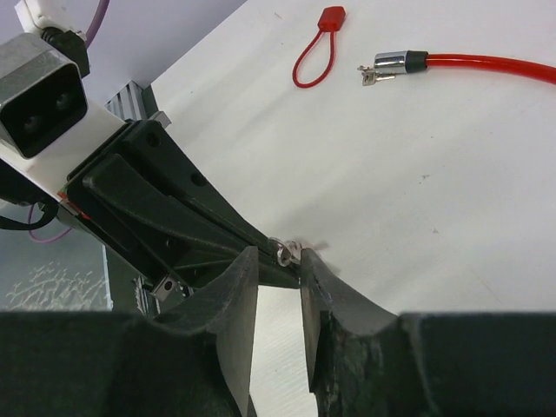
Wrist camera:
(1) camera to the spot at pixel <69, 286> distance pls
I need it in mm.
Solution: The spot at pixel <69, 286> sits about 545 millimeters away.
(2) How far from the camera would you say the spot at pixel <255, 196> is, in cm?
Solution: 44.2 centimeters.
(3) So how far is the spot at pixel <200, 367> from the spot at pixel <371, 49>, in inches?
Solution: Roughly 19.4 inches in a straight line.
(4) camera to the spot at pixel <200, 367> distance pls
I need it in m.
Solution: Estimated at 0.054 meters.
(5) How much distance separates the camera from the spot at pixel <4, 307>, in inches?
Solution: 24.0 inches from the camera.
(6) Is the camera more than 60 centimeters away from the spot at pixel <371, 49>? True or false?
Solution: False.
